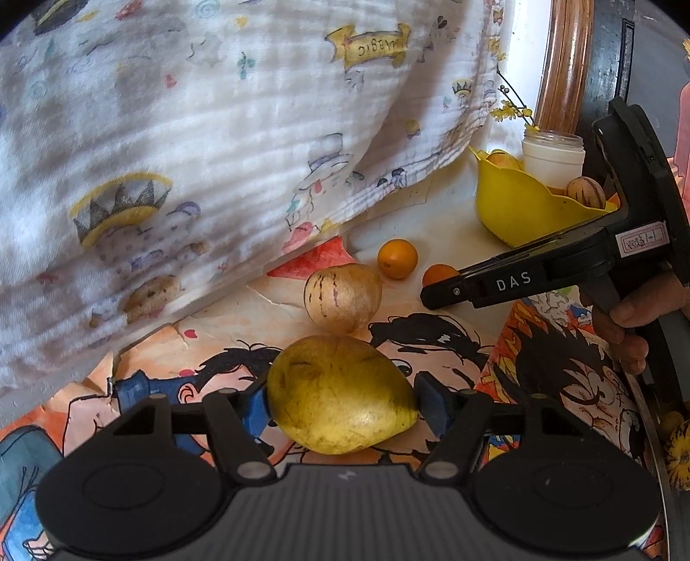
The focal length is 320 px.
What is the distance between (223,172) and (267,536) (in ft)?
0.384

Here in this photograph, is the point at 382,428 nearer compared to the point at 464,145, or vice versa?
the point at 382,428

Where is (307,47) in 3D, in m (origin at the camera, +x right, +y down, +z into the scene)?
(-0.017, -0.104, 0.101)

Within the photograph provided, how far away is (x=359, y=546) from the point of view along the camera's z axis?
1.57 inches

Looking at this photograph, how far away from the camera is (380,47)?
0.129m

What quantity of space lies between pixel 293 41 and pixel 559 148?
0.319 meters

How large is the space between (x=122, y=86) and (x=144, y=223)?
4.9cm

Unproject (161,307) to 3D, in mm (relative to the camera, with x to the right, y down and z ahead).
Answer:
(-83, 3, 125)

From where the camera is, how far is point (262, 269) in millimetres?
220

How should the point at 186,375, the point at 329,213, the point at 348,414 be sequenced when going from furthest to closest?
1. the point at 329,213
2. the point at 186,375
3. the point at 348,414

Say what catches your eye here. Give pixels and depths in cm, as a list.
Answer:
- yellow bowl (517,207): 31.0 cm
- yellow-green pear-shaped fruit (340,395): 10.6 cm
- striped tan melon-like fruit (342,297): 18.3 cm
- white jar (553,157): 27.7 cm
- printed white cloth (194,151): 9.4 cm

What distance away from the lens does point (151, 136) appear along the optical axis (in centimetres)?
7.8

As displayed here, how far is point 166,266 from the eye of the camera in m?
0.113

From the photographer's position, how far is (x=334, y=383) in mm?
108

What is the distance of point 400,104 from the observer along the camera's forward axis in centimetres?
21.2

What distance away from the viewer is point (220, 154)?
104mm

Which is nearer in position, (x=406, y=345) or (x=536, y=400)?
(x=536, y=400)
